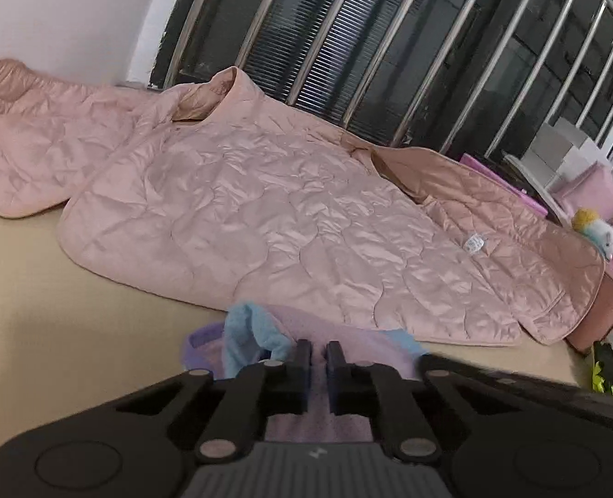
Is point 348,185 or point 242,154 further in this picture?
point 348,185

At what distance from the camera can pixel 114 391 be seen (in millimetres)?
152

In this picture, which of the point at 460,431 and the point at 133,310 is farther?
the point at 133,310

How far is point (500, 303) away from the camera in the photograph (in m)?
0.413

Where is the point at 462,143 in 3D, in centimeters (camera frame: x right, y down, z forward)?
(40.9, -28.3, 81.4)

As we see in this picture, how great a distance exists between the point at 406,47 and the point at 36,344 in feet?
2.806

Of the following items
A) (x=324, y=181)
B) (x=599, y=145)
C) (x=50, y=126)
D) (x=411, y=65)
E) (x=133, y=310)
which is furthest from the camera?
(x=599, y=145)

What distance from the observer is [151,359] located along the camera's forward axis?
0.586 feet

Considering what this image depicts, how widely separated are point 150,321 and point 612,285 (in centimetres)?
62.3

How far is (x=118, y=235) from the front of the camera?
23.3 centimetres

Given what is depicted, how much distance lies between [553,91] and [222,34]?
2.945ft

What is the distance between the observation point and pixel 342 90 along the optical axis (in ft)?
2.444

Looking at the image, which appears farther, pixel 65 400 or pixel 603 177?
pixel 603 177

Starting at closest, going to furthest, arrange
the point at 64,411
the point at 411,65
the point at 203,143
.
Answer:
the point at 64,411, the point at 203,143, the point at 411,65

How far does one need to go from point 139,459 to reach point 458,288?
0.424 m

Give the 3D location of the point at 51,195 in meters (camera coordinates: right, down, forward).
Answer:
(-0.218, -0.048, 0.232)

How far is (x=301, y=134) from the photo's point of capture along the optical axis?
67.4 cm

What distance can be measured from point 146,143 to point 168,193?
0.239 feet

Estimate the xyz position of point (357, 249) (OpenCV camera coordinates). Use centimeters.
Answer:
(5.7, 0.1, 37.9)

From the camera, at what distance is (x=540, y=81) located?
71.3 centimetres

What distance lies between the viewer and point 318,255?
33.1cm

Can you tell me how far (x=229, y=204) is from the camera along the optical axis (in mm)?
340

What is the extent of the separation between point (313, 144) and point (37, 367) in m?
0.606
